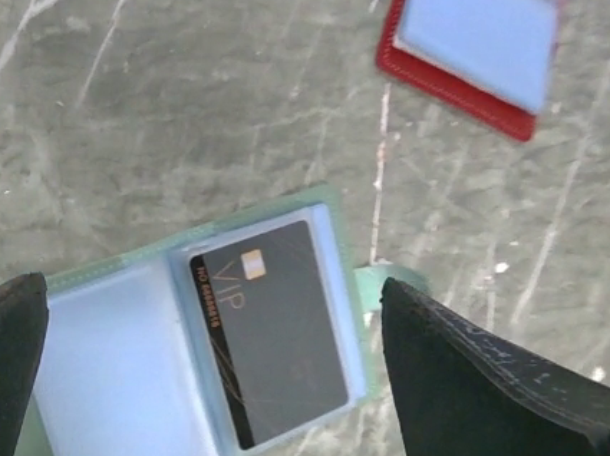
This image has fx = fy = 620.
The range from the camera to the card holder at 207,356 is 25.0 centimetres.
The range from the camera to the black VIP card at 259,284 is 25.4 centimetres.
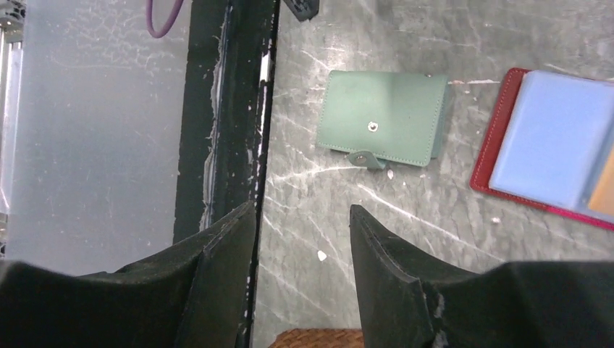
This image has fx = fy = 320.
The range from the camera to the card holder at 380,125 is 27.7 centimetres.
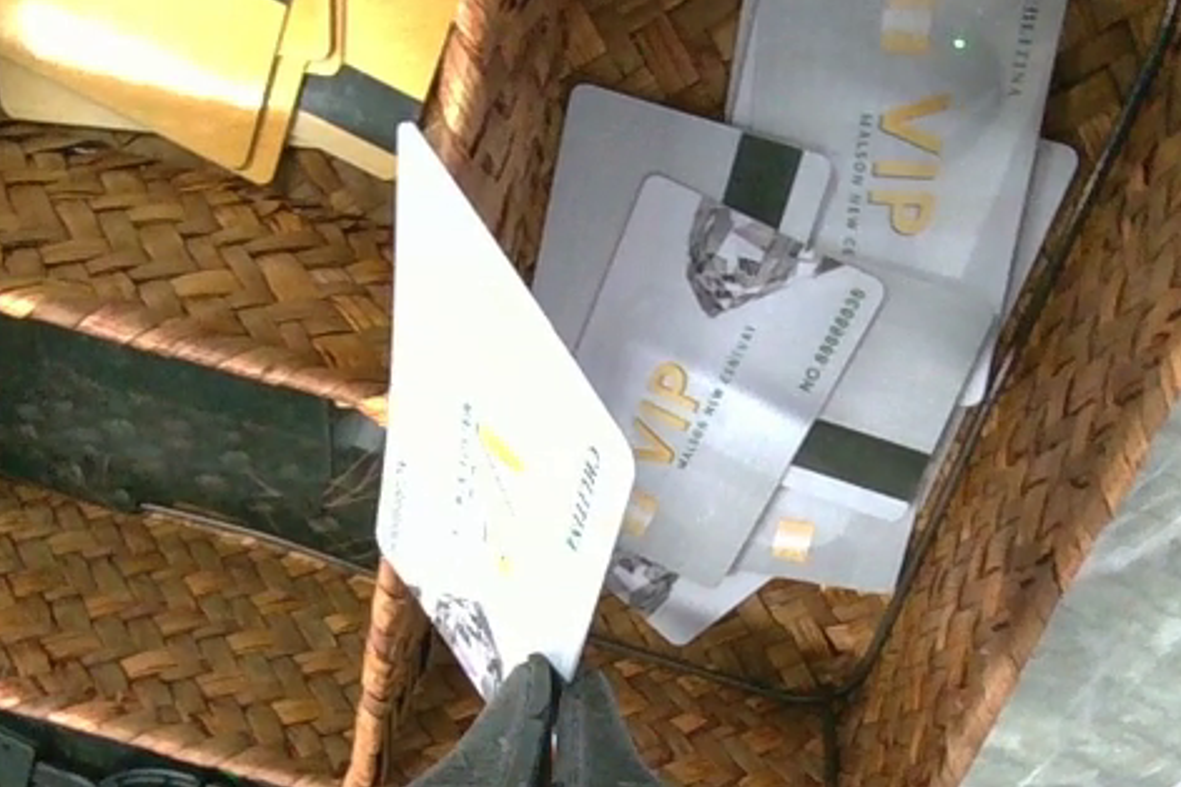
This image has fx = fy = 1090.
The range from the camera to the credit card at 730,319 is 23.2 centimetres.
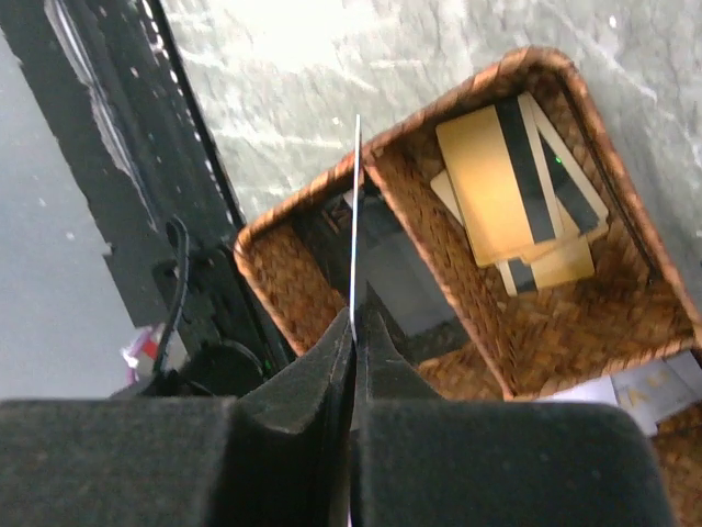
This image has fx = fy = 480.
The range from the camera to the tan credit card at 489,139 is 27.3 centimetres.
